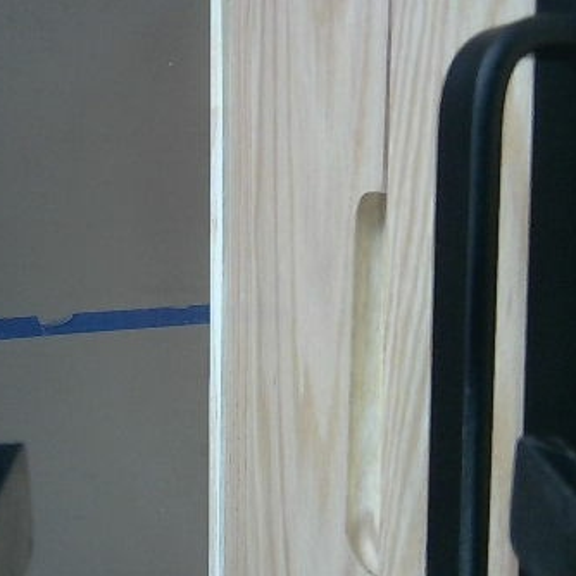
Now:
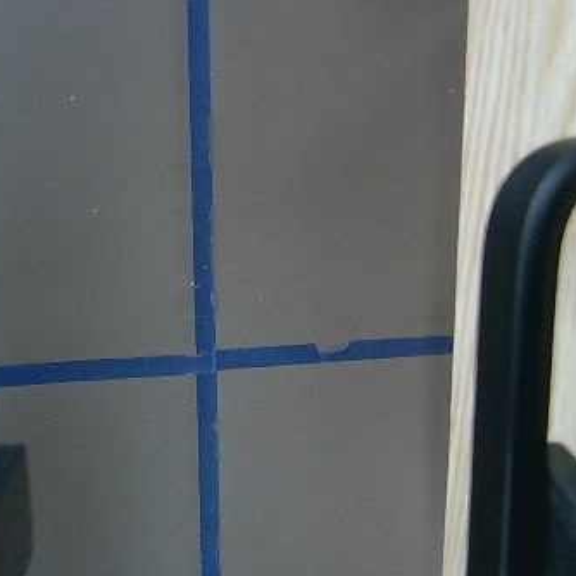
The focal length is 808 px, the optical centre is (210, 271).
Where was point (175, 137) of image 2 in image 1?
out of view
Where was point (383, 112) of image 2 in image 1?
[100, 82]
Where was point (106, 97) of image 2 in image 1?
out of view
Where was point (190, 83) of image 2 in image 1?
out of view
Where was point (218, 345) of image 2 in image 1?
out of view
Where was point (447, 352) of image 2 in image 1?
[175, 325]
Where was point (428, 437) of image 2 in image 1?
[159, 412]
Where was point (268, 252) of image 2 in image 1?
out of view
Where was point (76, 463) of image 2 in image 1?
out of view
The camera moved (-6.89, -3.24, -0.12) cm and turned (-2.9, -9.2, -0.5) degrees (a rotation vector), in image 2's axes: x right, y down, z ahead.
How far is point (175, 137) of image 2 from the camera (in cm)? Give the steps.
Match in image 1: out of view, so can't triangulate
Depth: about 35.3 cm
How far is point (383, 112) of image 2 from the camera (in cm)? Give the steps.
Match in image 1: (100, 82)
Lens distortion: small
With the camera's turn undone = (100, 82) rotated by (2.9, 9.2, 0.5) degrees = (232, 40)
Disparity in x = 232 - 383 = -151 px
Pixels from centre = 232 - 210 = 22 px
Depth = (focal length * move right - pixels from centre * move ahead) / disparity = (808 * (-6.89) - 22 * (-0.12)) / (-151) = (-5567.12 - (-2.64)) / (-151) = -5564.48 / (-151) = 36.9 cm
